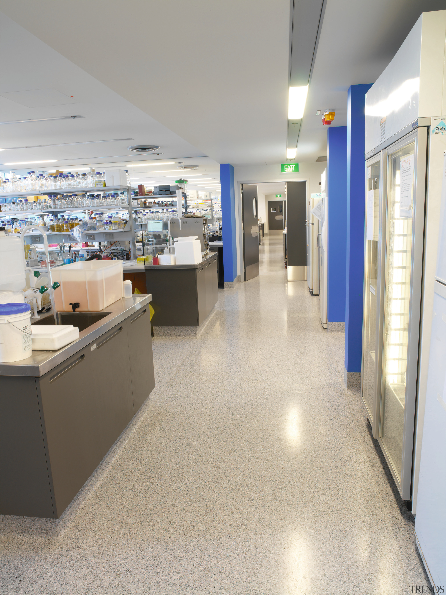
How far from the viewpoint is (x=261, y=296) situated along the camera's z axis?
25.2 ft

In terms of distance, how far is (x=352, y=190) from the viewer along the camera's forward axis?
11.1 feet

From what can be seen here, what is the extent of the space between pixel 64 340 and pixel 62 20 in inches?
63.3

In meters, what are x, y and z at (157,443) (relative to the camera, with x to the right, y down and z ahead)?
(-0.48, 1.06, 2.82)

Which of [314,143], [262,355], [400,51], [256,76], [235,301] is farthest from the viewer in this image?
[235,301]

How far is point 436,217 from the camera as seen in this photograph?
170 centimetres

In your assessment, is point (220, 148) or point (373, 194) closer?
point (373, 194)

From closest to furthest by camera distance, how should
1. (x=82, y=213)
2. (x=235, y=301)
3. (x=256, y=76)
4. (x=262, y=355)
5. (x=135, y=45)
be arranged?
(x=135, y=45), (x=256, y=76), (x=262, y=355), (x=235, y=301), (x=82, y=213)

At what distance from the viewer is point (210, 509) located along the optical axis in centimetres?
214

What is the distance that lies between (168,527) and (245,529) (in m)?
0.40

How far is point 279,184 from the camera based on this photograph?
1789 centimetres

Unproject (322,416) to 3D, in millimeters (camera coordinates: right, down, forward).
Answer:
(799, 950, 3094)

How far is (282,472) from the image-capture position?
243 cm

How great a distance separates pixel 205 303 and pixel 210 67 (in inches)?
138

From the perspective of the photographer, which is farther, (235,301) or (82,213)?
(82,213)

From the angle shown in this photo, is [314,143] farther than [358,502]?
Yes

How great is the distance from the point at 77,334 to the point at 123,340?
2.02 feet

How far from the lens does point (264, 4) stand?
190 centimetres

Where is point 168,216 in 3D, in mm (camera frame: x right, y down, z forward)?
(-1063, -1594, 7582)

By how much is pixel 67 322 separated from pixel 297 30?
2464 millimetres

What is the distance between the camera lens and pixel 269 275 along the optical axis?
10039mm

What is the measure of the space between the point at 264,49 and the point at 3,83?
118 inches

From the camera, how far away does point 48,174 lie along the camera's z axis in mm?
8234
